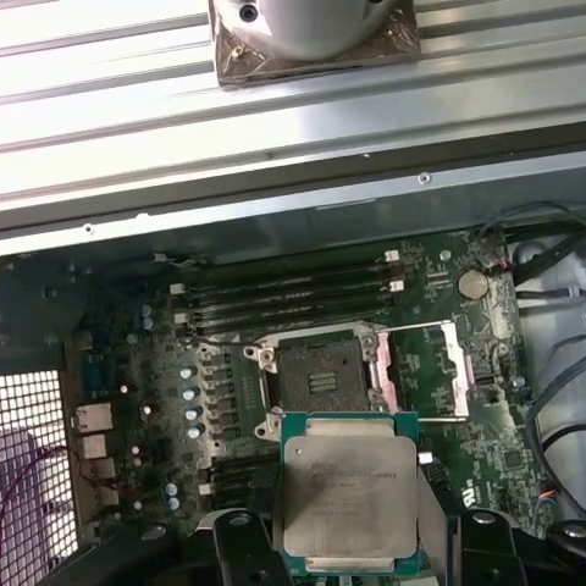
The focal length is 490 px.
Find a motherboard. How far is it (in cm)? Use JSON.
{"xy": [199, 353], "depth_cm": 34.0}
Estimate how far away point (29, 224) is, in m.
0.196
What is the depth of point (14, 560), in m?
0.241
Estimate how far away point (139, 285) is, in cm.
34.3
